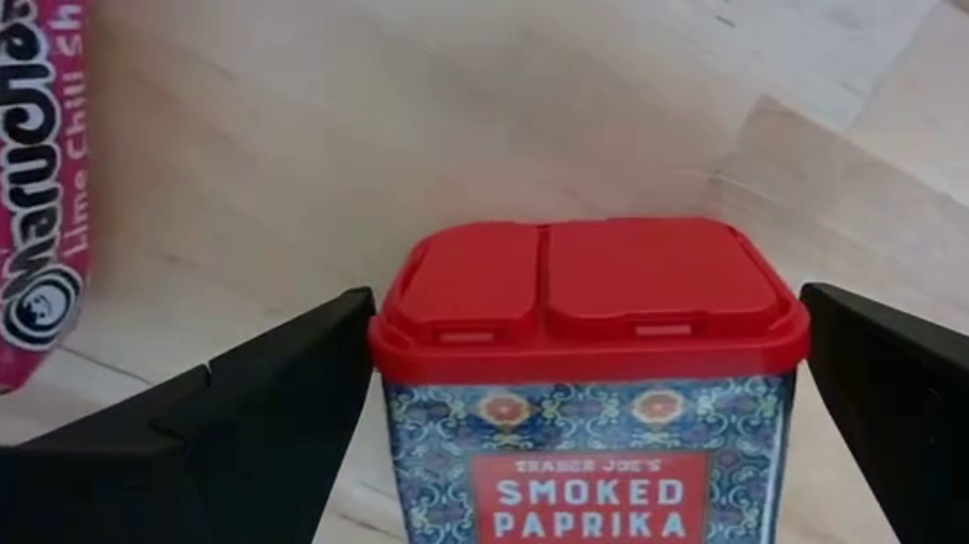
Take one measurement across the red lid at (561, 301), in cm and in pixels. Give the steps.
Actual span ≈ 6.2 cm
Edges: (383, 306), (792, 295)
Apparent span = √((792 - 383)² + (306 - 295)²) = 409 px
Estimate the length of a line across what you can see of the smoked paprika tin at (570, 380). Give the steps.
Actual span ≈ 5.8 cm
Edges: (386, 380), (793, 380)
Apparent span = 793 - 386 = 407 px
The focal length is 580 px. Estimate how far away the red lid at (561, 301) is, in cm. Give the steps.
Distance from the camera = focal length · actual span / apparent span = 580 · 6.2 / 409 = 8.8 cm
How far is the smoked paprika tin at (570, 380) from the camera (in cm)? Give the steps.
Distance from the camera = focal length · actual span / apparent span = 580 · 5.8 / 407 = 8.3 cm
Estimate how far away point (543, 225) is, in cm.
11.6
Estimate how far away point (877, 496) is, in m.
0.092
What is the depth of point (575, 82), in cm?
11.4
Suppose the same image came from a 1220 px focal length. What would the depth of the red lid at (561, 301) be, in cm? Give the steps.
Distance from the camera = focal length · actual span / apparent span = 1220 · 6.2 / 409 = 18.5 cm
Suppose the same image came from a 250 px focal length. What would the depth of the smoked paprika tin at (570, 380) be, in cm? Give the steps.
Distance from the camera = focal length · actual span / apparent span = 250 · 5.8 / 407 = 3.6 cm
